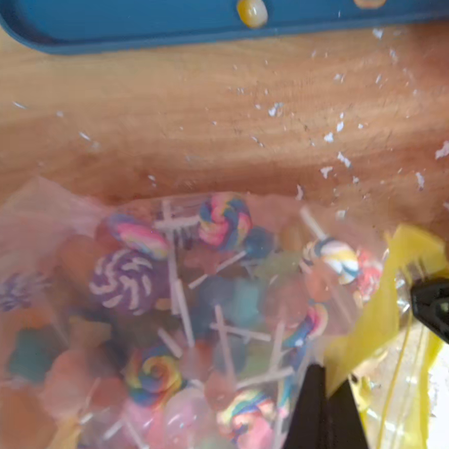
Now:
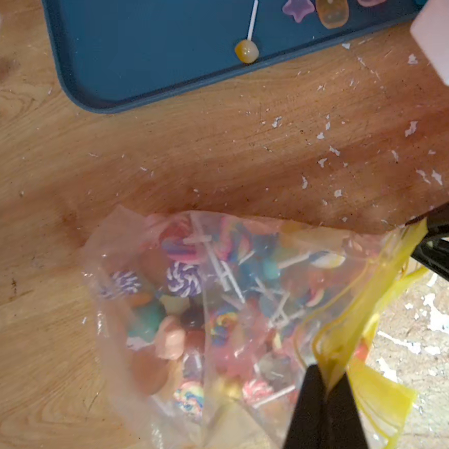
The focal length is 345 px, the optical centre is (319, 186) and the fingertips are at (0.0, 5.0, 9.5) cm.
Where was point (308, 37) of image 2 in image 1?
[333, 11]
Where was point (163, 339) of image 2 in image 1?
[56, 384]
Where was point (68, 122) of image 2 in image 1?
out of view
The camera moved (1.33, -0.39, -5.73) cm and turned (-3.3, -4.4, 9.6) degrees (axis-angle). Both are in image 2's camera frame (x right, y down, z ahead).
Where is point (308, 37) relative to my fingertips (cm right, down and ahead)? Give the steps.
In image 1: (333, 11)
Lens distortion: small
Without the rotation = (333, 11) rotated by (3.3, 4.4, -9.6) degrees = (328, -17)
Parallax in y = -17 - 37 = -54 px
Pixels from centre = -17 - 186 = -203 px
Depth = (focal length * move down - pixels from centre * move ahead) / parallax = (345 * (-0.39) - (-203) * (-5.73)) / (-54) = (-134.55 - 1163.19) / (-54) = -1297.74 / (-54) = 24.0 cm
Right of the camera ≈ -0.8 cm
Down from the camera ≈ -9.7 cm
From the fingertips = (right, down, depth) - fingertips = (-0.8, -9.7, 24.0) - (0.0, 5.0, 9.5) = (-0.8, -14.7, 14.5) cm
If I closed now, would that point be between the fingertips? no
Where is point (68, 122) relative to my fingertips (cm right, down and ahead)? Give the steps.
In image 1: out of view, so can't triangulate
Depth ≈ 25.5 cm
Right of the camera ≈ -18.7 cm
Down from the camera ≈ -4.4 cm
From the fingertips = (right, down, depth) - fingertips = (-18.7, -4.4, 25.5) - (0.0, 5.0, 9.5) = (-18.7, -9.4, 16.0) cm
If I closed now, would that point be between the fingertips? no
